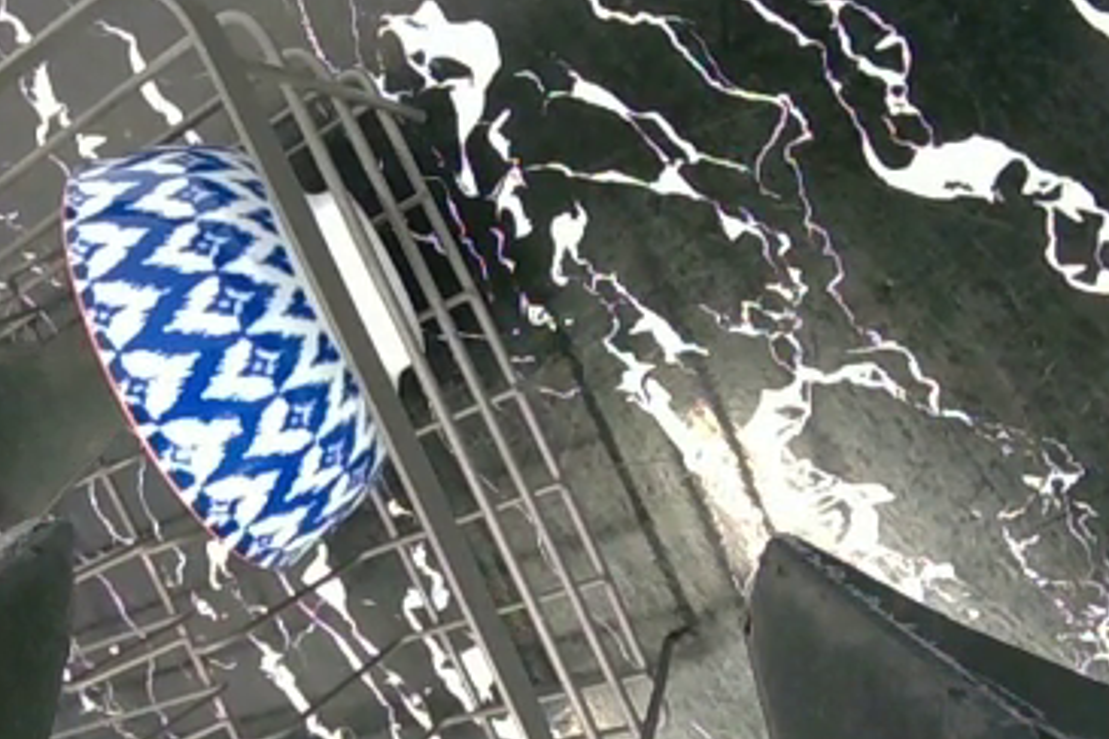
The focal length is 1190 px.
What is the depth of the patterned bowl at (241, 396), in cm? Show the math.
Real size ≈ 10.3 cm
Edges: (129, 160), (312, 544)
Size in pixels = √((312 − 129)² + (544 − 160)²) = 425 px
Depth = focal length × real size ÷ size in pixels = 1190 × 10.3 ÷ 425 = 28.8 cm
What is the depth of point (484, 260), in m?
0.357
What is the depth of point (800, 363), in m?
0.318
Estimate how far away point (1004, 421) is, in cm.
29.7
